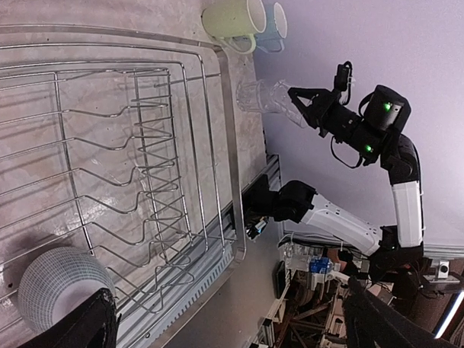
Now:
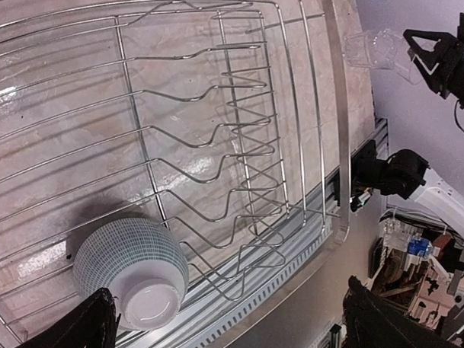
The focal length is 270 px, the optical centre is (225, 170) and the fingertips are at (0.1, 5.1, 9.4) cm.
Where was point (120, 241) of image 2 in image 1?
[59, 265]
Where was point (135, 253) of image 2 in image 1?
[73, 274]
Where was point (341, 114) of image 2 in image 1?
[232, 153]
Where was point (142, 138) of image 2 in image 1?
[72, 178]
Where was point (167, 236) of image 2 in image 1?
[95, 261]
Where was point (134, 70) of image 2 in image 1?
[64, 119]
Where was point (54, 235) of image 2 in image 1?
out of view
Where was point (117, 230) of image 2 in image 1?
[55, 256]
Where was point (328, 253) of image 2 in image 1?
[230, 271]
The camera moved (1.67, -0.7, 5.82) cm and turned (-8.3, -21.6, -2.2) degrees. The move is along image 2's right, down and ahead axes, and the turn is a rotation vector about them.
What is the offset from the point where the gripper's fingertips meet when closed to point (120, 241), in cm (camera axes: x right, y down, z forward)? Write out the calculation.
Match in image 1: (59, 265)
Lens distortion: too large to triangulate
Depth by eye ≈ 19.7 cm
Right of the camera ≈ -8.3 cm
Down from the camera ≈ 5.6 cm
From the fingertips = (right, down, depth) - fingertips = (-8.3, 5.6, 19.7) - (0.1, 5.1, 9.4) = (-8.4, 0.5, 10.3) cm
Between the fingers? no
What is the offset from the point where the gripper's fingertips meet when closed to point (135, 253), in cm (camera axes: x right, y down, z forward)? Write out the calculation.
Match in image 1: (73, 274)
Lens distortion: too large to triangulate
Depth by eye ≈ 19.4 cm
Right of the camera ≈ -7.0 cm
Down from the camera ≈ 6.4 cm
From the fingertips = (right, down, depth) - fingertips = (-7.0, 6.4, 19.4) - (0.1, 5.1, 9.4) = (-7.1, 1.3, 10.0) cm
Between the fingers? no
